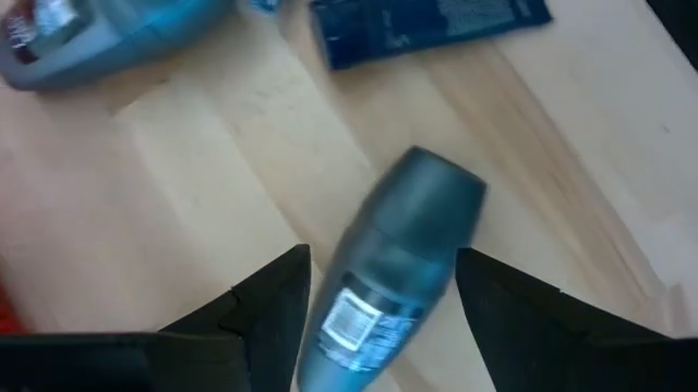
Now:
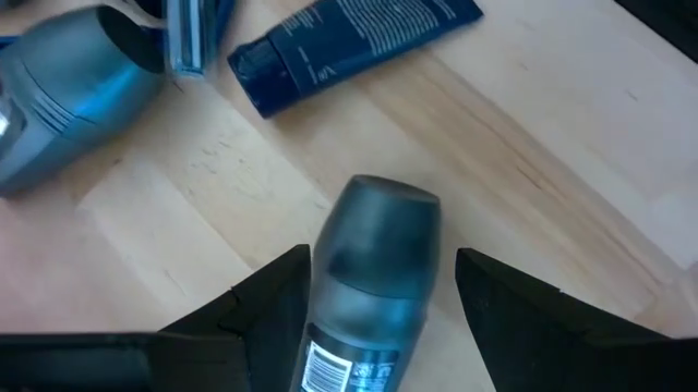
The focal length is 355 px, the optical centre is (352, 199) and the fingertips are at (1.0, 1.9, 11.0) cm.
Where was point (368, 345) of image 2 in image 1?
[397, 298]
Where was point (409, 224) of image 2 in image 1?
[458, 200]
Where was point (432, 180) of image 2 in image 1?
[472, 165]
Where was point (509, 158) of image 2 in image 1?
[545, 161]
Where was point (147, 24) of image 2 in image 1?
out of view
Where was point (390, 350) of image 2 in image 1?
[416, 306]
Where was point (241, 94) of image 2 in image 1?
[308, 42]
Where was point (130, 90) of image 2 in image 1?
[201, 11]
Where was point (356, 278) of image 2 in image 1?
[398, 235]
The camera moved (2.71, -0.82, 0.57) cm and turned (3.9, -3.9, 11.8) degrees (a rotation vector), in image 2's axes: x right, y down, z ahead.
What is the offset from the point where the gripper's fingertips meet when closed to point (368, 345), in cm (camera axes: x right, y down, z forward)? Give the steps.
In image 1: (397, 298)
Lens distortion: small
Corrected for the turn = (397, 298) rotated by (-3.9, 3.9, -11.8) degrees = (445, 312)
Shift in x = 445 − 368 = 77 px
Pixels from centre = 445 − 352 = 93 px
Depth = (focal length × move right − pixels from centre × move ahead) / shift = (355 × 2.71 − 93 × 0.57) / 77 = (962.05 − 53.01) / 77 = 909.04 / 77 = 11.8 cm
Right of the camera = (x − centre x) × depth / focal length = (368 − 352) × 11.8 / 355 = 0.5 cm
Down from the camera = (y − centre y) × depth / focal length = (345 − 199) × 11.8 / 355 = 4.9 cm
From the fingertips = (right, down, depth) − fingertips = (0.5, 4.9, 11.8) − (1.0, 1.9, 11.0) = (-0.5, 3.0, 0.8) cm
Would the fingertips close on that exact spot? no
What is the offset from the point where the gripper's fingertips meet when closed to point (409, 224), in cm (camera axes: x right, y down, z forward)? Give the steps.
In image 1: (458, 200)
Lens distortion: small
Corrected for the turn = (458, 200) rotated by (-3.9, 3.9, -11.8) degrees = (485, 200)
Shift in x = 485 − 409 = 76 px
Pixels from centre = 485 − 352 = 133 px
Depth = (focal length × move right − pixels from centre × move ahead) / shift = (355 × 2.71 − 133 × 0.57) / 76 = (962.05 − 75.81) / 76 = 886.24 / 76 = 11.7 cm
Right of the camera = (x − centre x) × depth / focal length = (409 − 352) × 11.7 / 355 = 1.9 cm
Down from the camera = (y − centre y) × depth / focal length = (224 − 199) × 11.7 / 355 = 0.8 cm
From the fingertips = (right, down, depth) − fingertips = (1.9, 0.8, 11.7) − (1.0, 1.9, 11.0) = (0.9, -1.1, 0.7) cm
Would the fingertips close on that exact spot? maybe
